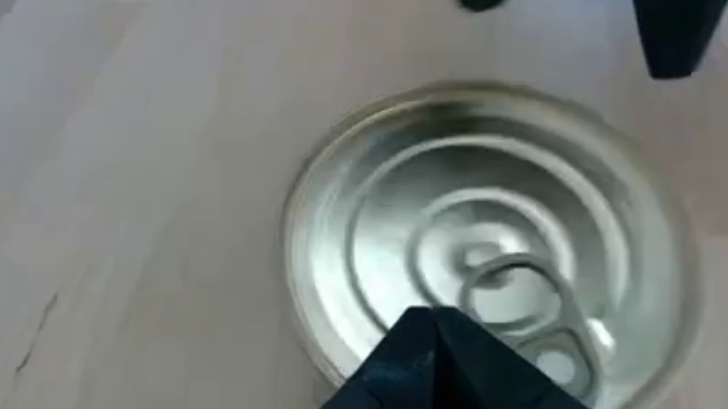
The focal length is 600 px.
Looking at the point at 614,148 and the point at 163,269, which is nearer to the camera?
the point at 614,148

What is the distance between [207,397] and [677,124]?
0.17 m

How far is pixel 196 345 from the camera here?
0.15 m

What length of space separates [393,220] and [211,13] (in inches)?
5.33

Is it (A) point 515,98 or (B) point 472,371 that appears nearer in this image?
(B) point 472,371

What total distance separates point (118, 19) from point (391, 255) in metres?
0.16

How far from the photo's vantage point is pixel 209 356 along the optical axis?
0.15m

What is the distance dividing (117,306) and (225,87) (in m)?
0.09

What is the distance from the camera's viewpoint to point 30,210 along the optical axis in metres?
0.17

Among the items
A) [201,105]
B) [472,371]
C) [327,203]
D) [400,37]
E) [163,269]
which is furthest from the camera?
[400,37]

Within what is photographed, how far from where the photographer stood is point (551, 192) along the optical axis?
0.14 m

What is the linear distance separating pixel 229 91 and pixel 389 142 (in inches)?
3.33

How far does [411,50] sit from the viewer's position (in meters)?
0.22

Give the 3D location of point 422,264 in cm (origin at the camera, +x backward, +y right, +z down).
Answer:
(-12.8, 1.3, 1.3)

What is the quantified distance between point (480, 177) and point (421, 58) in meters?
0.09

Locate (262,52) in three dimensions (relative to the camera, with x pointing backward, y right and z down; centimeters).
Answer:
(-21.5, -3.6, -5.4)

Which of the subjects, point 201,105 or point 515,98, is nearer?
point 515,98

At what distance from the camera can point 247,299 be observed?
0.16 metres

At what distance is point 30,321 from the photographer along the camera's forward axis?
0.15 m

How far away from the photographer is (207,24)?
0.732 feet

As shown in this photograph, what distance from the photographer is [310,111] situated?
0.20 metres

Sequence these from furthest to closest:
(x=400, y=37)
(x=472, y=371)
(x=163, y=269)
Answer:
(x=400, y=37) → (x=163, y=269) → (x=472, y=371)

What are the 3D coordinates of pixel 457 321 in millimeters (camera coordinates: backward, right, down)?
(-96, 15, 19)
